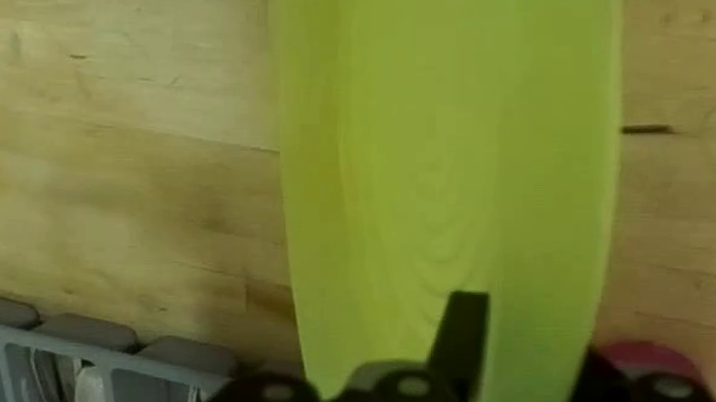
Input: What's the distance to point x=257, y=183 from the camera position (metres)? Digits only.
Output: 0.416
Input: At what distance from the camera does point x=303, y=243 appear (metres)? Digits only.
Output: 0.278
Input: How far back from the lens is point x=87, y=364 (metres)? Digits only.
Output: 0.463
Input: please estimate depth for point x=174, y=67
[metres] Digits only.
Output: 0.406
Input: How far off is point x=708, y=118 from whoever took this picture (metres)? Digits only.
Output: 0.338
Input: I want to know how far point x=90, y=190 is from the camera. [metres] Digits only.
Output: 0.452
